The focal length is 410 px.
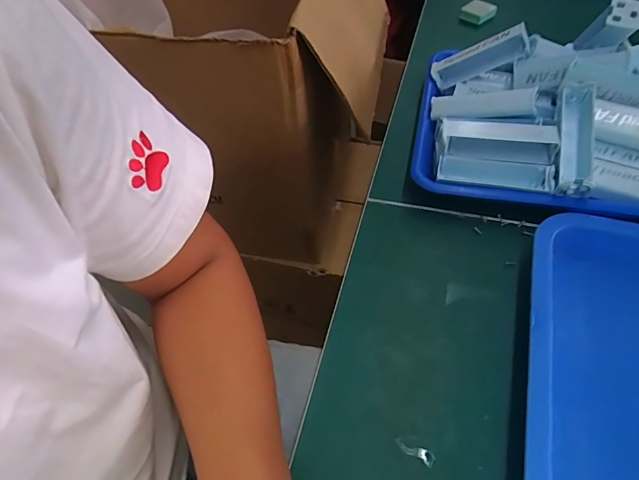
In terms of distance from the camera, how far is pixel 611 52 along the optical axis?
0.399 meters

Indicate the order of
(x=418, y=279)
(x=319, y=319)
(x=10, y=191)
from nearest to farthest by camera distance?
1. (x=10, y=191)
2. (x=418, y=279)
3. (x=319, y=319)

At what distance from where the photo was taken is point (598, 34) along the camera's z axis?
40.8 cm

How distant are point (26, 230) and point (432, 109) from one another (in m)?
0.376

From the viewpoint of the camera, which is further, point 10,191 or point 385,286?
point 385,286

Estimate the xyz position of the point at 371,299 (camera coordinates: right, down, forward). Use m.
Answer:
(0.044, 0.051, 0.348)

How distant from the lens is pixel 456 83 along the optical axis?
46.3cm

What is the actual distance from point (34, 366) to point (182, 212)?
0.119 m

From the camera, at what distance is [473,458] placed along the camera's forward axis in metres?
0.263

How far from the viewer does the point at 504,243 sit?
0.358 metres

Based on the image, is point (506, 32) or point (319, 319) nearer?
point (506, 32)

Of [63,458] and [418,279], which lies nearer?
[63,458]

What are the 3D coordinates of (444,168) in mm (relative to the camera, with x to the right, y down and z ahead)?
(121, -70, 393)

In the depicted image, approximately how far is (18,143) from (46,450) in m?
0.159

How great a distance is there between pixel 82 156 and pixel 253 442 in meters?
0.188

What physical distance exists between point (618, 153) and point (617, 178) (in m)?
0.031

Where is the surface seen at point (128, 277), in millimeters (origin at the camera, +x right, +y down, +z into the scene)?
(-128, 25, 271)

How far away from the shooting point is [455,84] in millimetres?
463

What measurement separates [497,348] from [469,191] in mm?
140

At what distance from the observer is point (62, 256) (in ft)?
0.657

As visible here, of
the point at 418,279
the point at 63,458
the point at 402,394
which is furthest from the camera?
the point at 418,279

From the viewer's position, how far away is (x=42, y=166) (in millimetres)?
181

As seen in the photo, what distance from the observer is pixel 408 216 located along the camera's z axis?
1.291 feet
